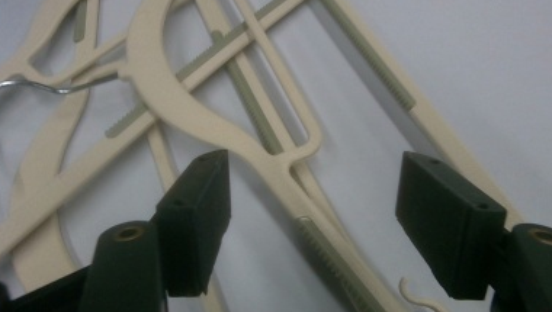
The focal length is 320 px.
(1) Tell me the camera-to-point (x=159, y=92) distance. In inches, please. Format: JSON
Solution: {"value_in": 6.3}
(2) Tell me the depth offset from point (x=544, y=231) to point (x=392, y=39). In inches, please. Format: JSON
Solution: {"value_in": 4.8}
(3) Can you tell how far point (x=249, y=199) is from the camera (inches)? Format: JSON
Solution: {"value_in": 5.7}
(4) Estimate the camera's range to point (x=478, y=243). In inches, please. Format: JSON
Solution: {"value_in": 2.7}
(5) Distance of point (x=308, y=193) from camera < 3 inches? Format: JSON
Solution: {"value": false}
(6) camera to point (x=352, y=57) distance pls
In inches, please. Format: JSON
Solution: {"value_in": 7.1}
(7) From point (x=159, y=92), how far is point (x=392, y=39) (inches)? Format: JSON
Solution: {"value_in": 5.4}
